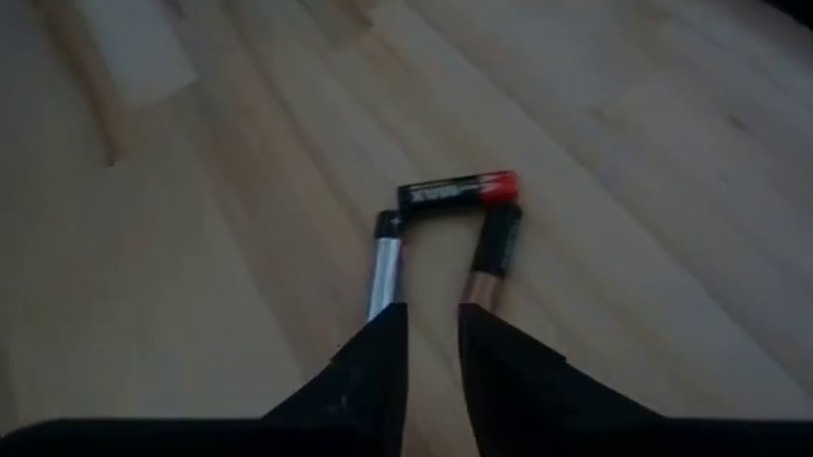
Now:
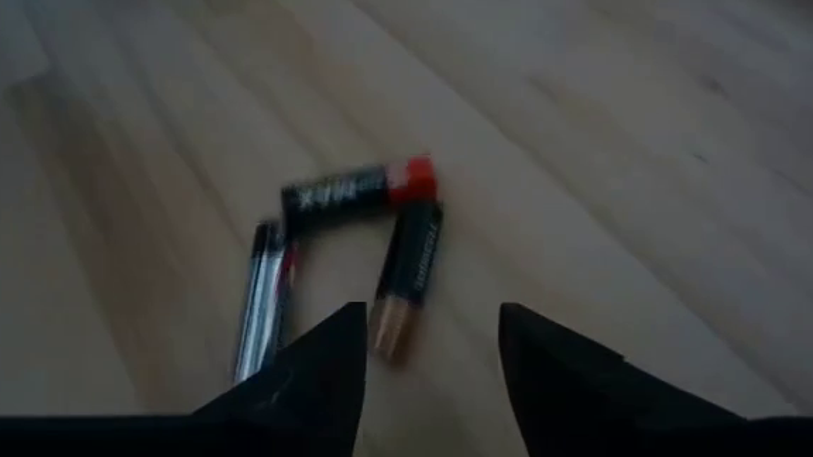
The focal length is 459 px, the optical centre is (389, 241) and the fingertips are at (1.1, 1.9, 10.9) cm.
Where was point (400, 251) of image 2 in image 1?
[487, 241]
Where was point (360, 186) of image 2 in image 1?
[461, 190]
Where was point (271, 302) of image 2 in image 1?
[391, 272]
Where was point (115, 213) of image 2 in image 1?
[259, 200]
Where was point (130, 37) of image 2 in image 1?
[262, 58]
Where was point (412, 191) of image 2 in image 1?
[499, 196]
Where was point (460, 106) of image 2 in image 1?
[535, 131]
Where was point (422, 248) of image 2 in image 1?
[506, 239]
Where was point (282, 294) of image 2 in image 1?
[399, 265]
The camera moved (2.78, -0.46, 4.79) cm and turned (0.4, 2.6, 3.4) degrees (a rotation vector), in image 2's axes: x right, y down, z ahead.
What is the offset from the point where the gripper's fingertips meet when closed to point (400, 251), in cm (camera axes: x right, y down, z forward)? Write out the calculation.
Same point in image 1: (487, 241)
Lens distortion: small
Corrected for the turn = (487, 241) rotated by (-0.4, -2.6, -3.4) degrees = (465, 239)
Parallax in x = 465 − 400 = 65 px
Pixels from centre = 465 − 389 = 76 px
Depth = (focal length × move right − pixels from centre × move ahead) ÷ parallax = (459 × 2.78 − 76 × 4.79) ÷ 65 = (1276.02 − 364.04) ÷ 65 = 911.98 ÷ 65 = 14.0 cm
Right of the camera = (x − centre x) × depth ÷ focal length = (400 − 389) × 14.0 ÷ 459 = 0.3 cm
Down from the camera = (y − centre y) × depth ÷ focal length = (251 − 241) × 14.0 ÷ 459 = 0.3 cm
Offset = (right, down, depth) − fingertips = (0.3, 0.3, 14.0) − (1.1, 1.9, 10.9) = (-0.8, -1.6, 3.1) cm
Would the fingertips close on that exact spot? no
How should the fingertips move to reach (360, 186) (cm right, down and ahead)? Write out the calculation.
Same point in image 1: (461, 190)
Lens distortion: small
Corrected for the turn = (461, 190) rotated by (-0.4, -2.6, -3.4) degrees = (437, 190)
Parallax in x = 437 − 360 = 77 px
Pixels from centre = 437 − 389 = 48 px
Depth = (focal length × move right − pixels from centre × move ahead) ÷ parallax = (459 × 2.78 − 48 × 4.79) ÷ 77 = (1276.02 − 229.92) ÷ 77 = 1046.1 ÷ 77 = 13.6 cm
Right of the camera = (x − centre x) × depth ÷ focal length = (360 − 389) × 13.6 ÷ 459 = -0.9 cm
Down from the camera = (y − centre y) × depth ÷ focal length = (186 − 241) × 13.6 ÷ 459 = -1.6 cm
Offset = (right, down, depth) − fingertips = (-0.9, -1.6, 13.6) − (1.1, 1.9, 10.9) = (-2.0, -3.5, 2.7) cm
Would the fingertips close on that exact spot? no
